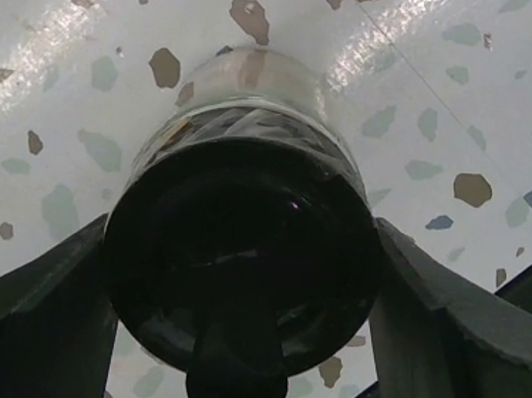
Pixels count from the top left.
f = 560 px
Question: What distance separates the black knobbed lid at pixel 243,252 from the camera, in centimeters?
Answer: 12.1 cm

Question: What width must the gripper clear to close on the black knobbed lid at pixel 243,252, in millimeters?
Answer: 62 mm

